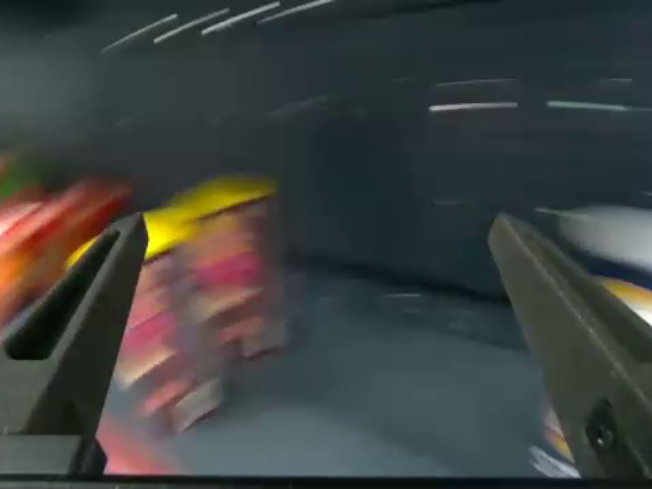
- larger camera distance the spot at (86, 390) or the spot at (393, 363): spot at (393, 363)
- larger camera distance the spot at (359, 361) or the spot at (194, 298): spot at (359, 361)
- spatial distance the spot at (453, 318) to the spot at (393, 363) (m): 0.091
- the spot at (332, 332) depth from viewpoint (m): 0.533
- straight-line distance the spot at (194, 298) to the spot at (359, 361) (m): 0.207
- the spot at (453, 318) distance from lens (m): 0.527
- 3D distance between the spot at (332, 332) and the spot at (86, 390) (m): 0.461
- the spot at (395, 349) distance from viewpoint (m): 0.511
